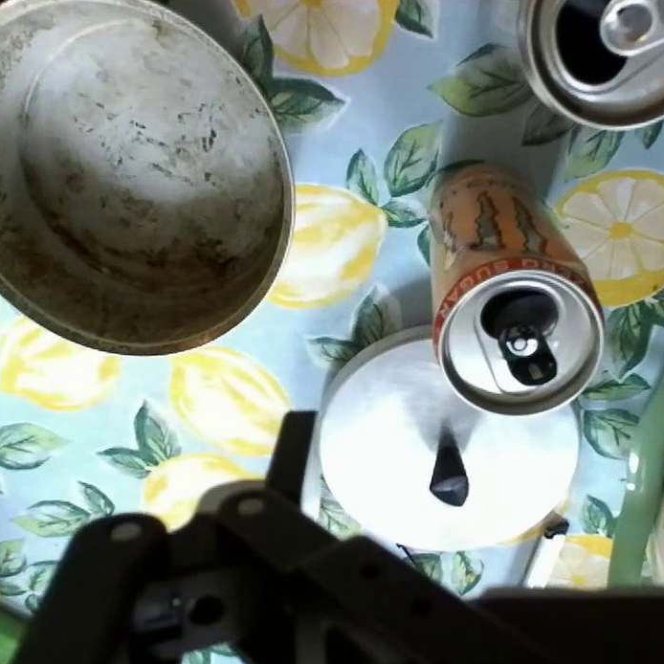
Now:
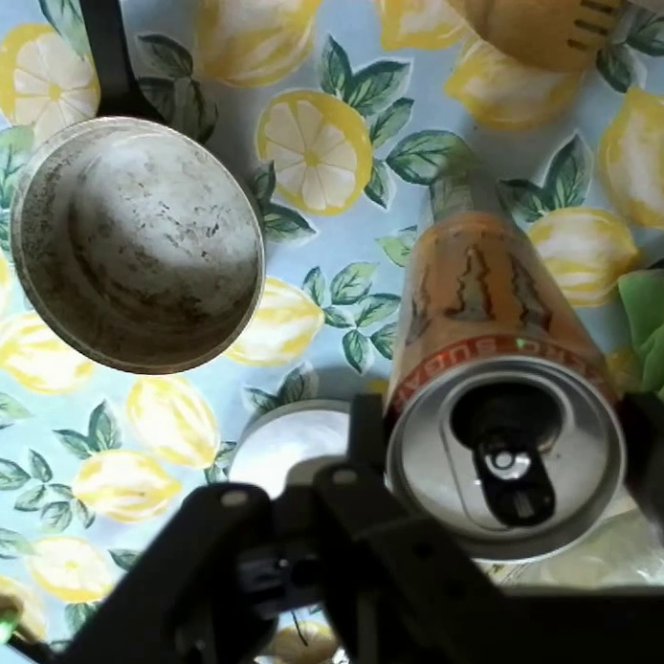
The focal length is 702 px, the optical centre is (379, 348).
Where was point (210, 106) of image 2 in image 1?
out of view
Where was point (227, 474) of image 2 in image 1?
[316, 452]
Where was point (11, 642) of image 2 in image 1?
out of view
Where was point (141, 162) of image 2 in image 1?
[90, 73]
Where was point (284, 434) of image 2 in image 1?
[375, 386]
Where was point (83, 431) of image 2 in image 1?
[132, 445]
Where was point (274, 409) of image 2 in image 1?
[353, 358]
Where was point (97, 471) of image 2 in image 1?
[163, 487]
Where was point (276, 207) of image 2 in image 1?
[282, 82]
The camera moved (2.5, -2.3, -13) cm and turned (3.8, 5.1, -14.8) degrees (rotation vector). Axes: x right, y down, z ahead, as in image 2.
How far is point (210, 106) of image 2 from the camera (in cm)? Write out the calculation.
Same point in image 1: out of view, so can't triangulate
Depth ≈ 45.5 cm
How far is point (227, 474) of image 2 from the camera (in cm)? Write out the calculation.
Same point in image 1: (316, 452)
Lens distortion: small
Corrected for the turn = (316, 452) rotated by (-3.8, -5.1, 14.8) degrees = (221, 473)
Shift in x = 221 − 227 = -6 px, too small to triangulate
Depth ≈ 56.0 cm
